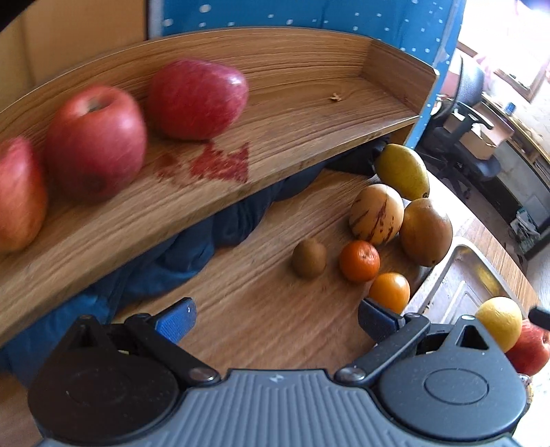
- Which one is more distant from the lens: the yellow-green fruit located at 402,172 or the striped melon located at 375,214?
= yellow-green fruit
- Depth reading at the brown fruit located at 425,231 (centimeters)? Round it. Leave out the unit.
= 19
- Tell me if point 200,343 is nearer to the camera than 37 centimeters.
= yep
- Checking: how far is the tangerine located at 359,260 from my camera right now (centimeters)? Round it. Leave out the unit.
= 18
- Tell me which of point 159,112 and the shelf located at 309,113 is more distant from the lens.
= shelf located at 309,113
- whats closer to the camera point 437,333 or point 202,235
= point 437,333
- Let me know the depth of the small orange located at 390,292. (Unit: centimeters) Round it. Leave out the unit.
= 17
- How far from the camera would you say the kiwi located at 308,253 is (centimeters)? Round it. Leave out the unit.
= 18
